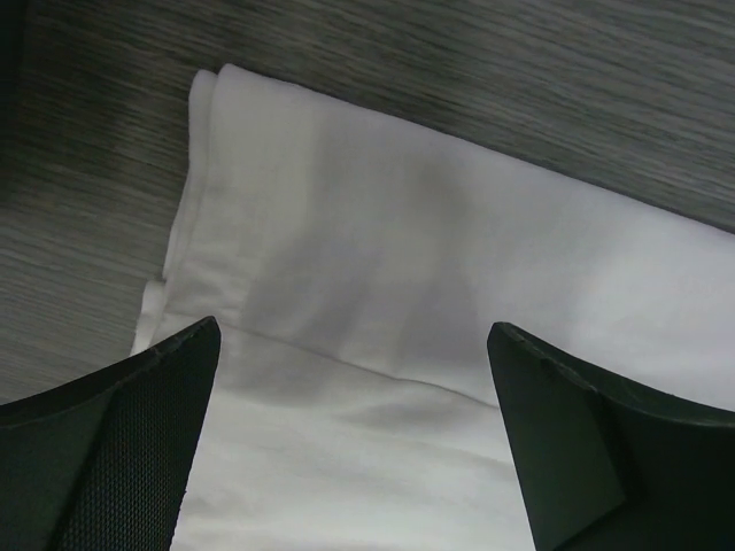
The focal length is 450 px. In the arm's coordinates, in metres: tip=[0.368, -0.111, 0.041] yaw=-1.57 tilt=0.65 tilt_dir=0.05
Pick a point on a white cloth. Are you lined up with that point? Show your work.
White cloth: pixel (356, 243)
Spot straight below the gripper: (361, 309)
Gap right in the picture ≈ -0.002 m
Gap up in the picture ≈ 0.026 m
Picture right, in the arm's axes = (cos(yaw), sin(yaw)) = (cos(-1.57), sin(-1.57)) = (0.001, -1.000)
Picture up, in the arm's axes = (-sin(yaw), cos(yaw)) = (1.000, 0.001)
Move = gap right · picture right + gap up · picture up = -0.002 · (0.001, -1.000) + 0.026 · (1.000, 0.001) = (0.026, 0.002) m
Target = tip + move = (0.368, -0.111) + (0.026, 0.002) = (0.394, -0.109) m
Length of the move = √(0.026² + 0.002²) = 0.026 m
Lined up (within 0.02 m)? 0.026 ≥ 0.02, so no
